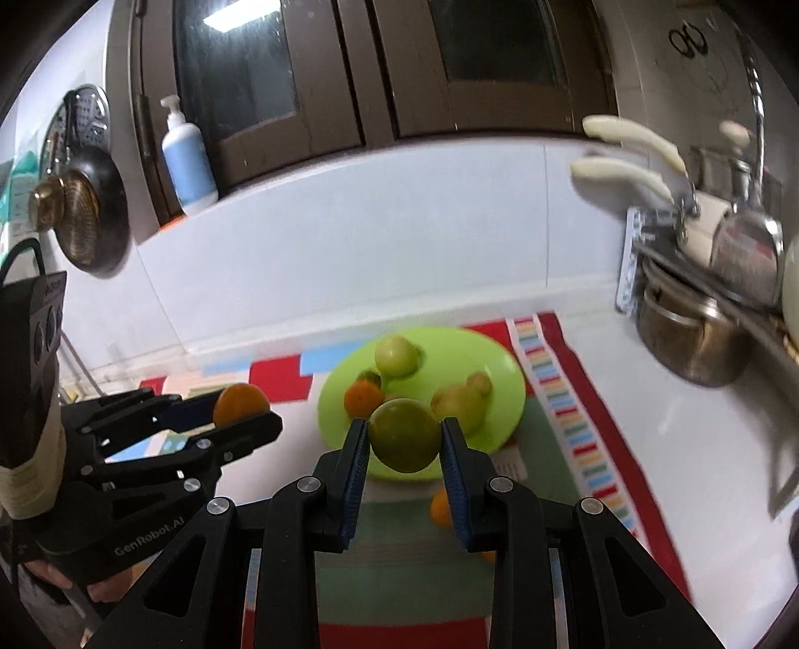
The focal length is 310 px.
Which edge should a side-to-side scan start from, left or right, if the green fruit seen at (403, 431) is meant to come after the soap bottle seen at (193, 181)? -> Left
If this photo were rotated 90 degrees clockwise, would the soap bottle seen at (193, 181) be above or below the green fruit seen at (403, 431)? -> Above
Does the orange seen at (239, 402) come before or after the image centre in a left-to-right scan? -> Before
If a photographer sorted just the orange seen at (239, 402) and the soap bottle seen at (193, 181) into near and far layers, would the soap bottle seen at (193, 181) go in the background or the foreground? -> The background
If the robot kept only the left half of the image, would the orange seen at (239, 402) still be visible? -> Yes
If the green fruit seen at (403, 431) and the soap bottle seen at (193, 181) swapped places, would the green fruit seen at (403, 431) look bigger to the camera afterward? -> No
